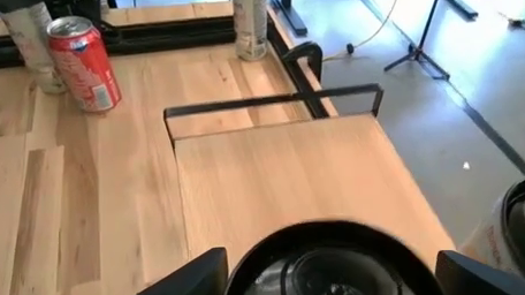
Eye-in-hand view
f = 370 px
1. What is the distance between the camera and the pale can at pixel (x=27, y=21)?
Maybe 50.2 cm.
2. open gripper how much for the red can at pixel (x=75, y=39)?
Roughly 6.5 cm.
